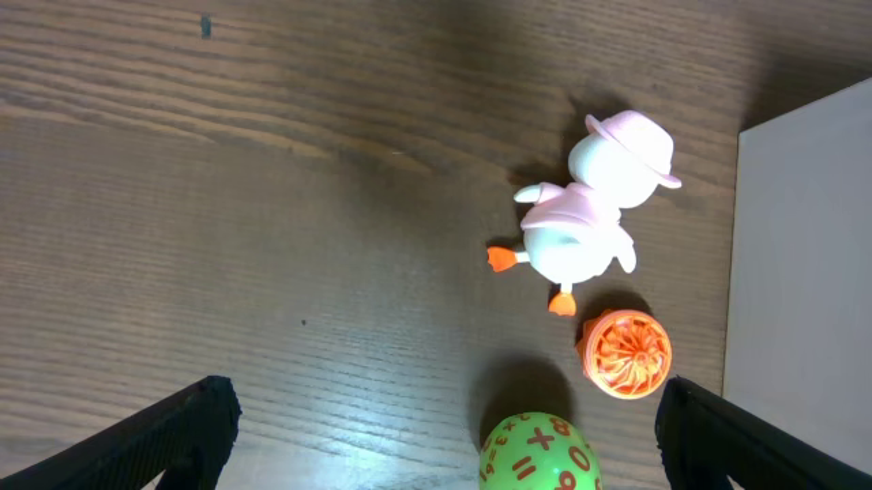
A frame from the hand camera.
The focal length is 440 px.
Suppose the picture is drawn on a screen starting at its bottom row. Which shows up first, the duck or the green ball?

the green ball

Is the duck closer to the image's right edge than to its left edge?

yes

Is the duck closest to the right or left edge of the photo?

right

